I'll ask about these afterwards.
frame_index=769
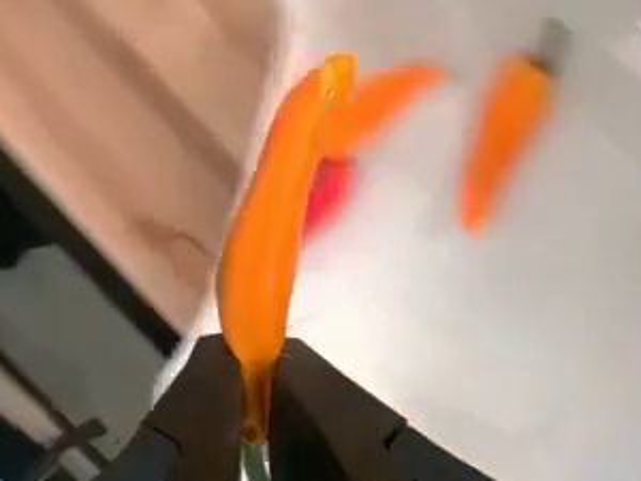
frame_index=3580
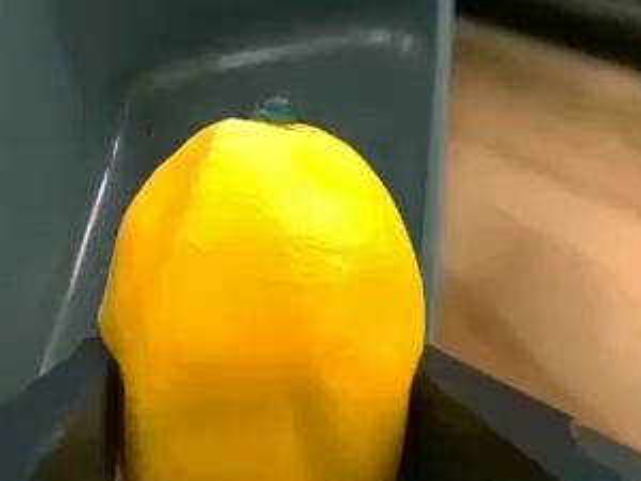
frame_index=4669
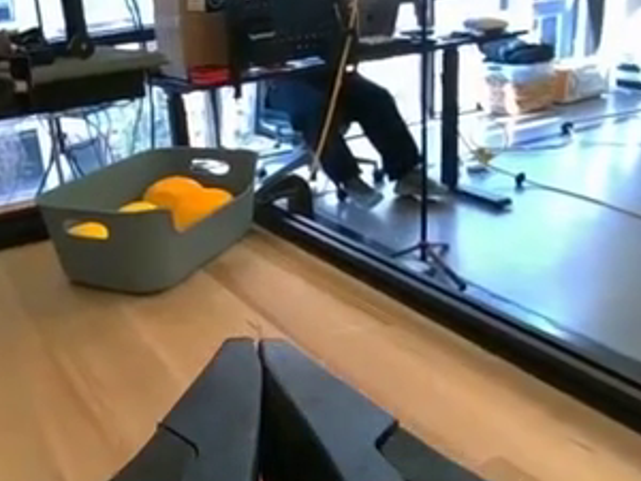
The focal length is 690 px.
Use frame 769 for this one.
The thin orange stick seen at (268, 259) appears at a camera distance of 9.8 centimetres.
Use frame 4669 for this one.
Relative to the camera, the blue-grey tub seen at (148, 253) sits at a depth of 55.1 centimetres.
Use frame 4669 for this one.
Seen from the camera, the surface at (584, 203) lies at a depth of 336.5 centimetres.
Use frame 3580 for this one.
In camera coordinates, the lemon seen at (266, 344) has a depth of 8.4 centimetres.
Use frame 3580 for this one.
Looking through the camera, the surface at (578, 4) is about 20.3 centimetres away.
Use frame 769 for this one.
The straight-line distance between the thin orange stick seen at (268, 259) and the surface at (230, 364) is 1.6 centimetres.
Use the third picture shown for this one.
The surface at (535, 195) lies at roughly 350.0 centimetres from the camera.
